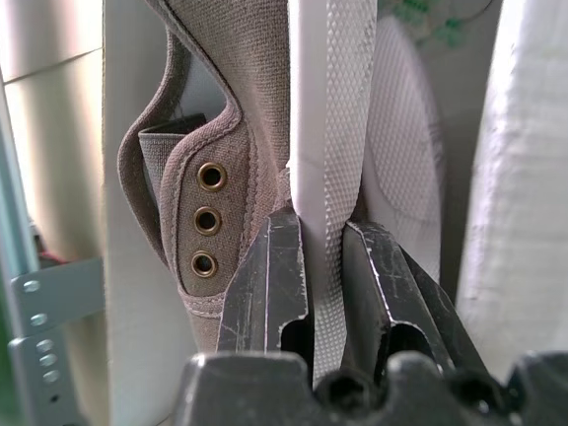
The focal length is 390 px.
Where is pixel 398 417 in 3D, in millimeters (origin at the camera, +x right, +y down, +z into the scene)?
(15, 27, 51)

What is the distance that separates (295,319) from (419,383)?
0.78 inches

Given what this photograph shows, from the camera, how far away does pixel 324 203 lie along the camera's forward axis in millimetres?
85

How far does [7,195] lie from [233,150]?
205 mm

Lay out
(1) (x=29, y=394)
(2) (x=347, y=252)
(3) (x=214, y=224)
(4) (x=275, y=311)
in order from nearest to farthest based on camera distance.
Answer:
(4) (x=275, y=311) < (2) (x=347, y=252) < (3) (x=214, y=224) < (1) (x=29, y=394)

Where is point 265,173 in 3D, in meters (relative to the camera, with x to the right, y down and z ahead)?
(-0.005, -0.011, 0.112)

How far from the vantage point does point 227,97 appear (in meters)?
0.111

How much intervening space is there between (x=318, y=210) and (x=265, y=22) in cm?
4.7

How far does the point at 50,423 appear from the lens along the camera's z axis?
258mm

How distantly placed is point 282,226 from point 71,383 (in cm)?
26.5

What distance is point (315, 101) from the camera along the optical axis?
79mm

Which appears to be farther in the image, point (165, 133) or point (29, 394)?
point (29, 394)

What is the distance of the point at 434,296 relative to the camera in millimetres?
69

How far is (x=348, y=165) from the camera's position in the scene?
0.282ft

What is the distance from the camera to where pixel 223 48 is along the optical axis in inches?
4.02

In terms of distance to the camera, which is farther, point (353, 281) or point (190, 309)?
point (190, 309)

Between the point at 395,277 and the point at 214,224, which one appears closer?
the point at 395,277

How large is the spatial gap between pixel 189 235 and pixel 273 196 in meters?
0.032

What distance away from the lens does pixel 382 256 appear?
0.240 feet

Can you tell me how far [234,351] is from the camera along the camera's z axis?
60 mm

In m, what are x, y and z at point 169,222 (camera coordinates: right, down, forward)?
(-0.037, 0.003, 0.125)

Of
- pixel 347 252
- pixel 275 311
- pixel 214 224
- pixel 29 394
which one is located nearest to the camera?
pixel 275 311
